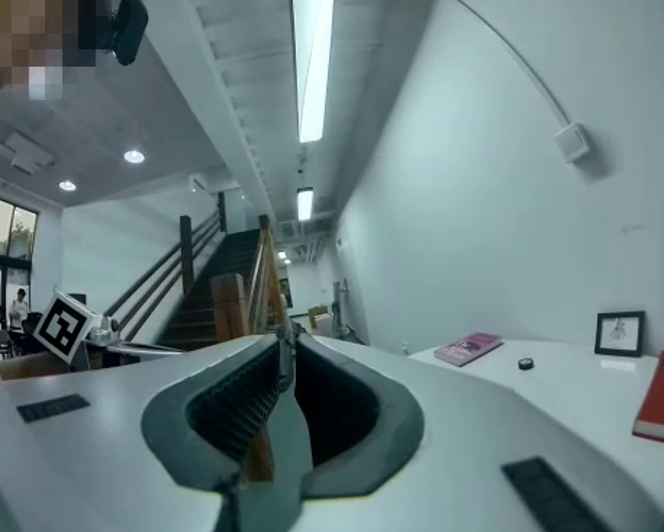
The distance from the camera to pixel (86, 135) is 101 cm.
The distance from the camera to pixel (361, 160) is 209 cm.
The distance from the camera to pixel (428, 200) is 128 cm.
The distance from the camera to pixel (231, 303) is 112 cm.
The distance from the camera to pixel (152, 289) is 211 cm.
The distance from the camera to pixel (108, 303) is 143 cm.
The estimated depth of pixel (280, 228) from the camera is 413 cm.
